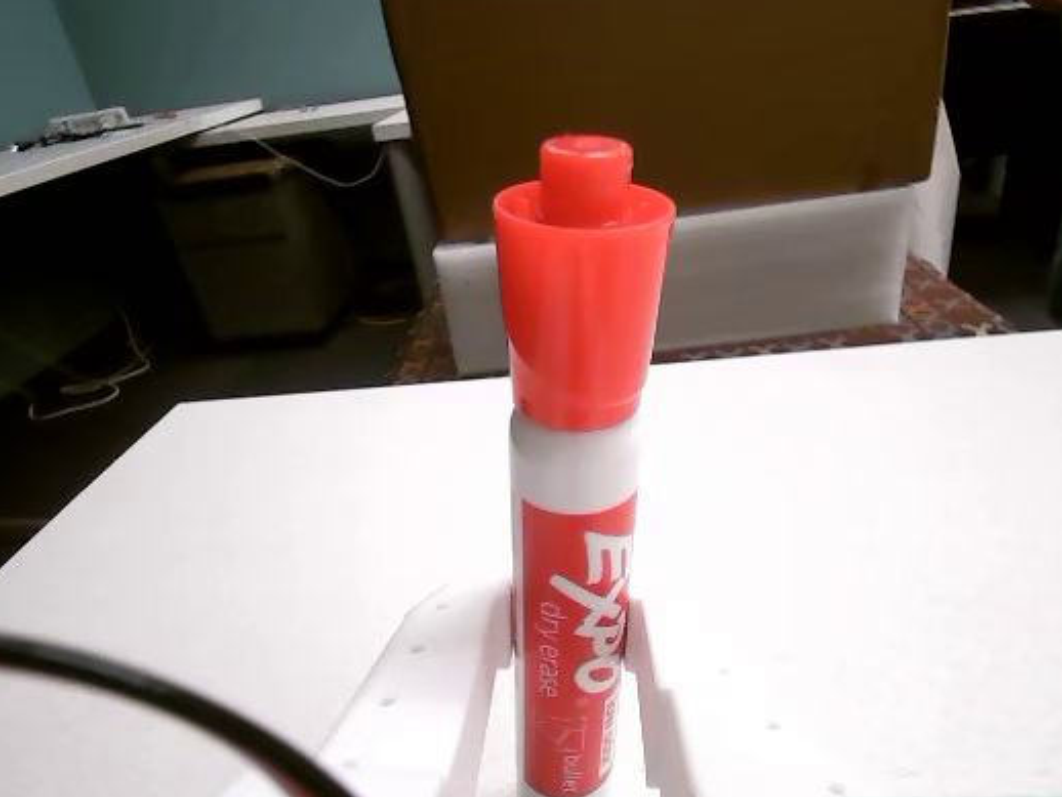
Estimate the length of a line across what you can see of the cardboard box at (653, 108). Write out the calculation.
Physical size ≈ 39.1 cm
Opposite edges: (411, 108), (935, 108)
Apparent size = 935 - 411 = 524 px
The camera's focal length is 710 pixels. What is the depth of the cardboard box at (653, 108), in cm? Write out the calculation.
Depth = focal length · physical size / apparent size = 710 · 39.1 / 524 = 53.0 cm
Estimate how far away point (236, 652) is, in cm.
18.2
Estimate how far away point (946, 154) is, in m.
1.157
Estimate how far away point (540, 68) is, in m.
0.521
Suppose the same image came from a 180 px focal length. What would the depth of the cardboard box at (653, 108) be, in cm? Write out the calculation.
Depth = focal length · physical size / apparent size = 180 · 39.1 / 524 = 13.4 cm
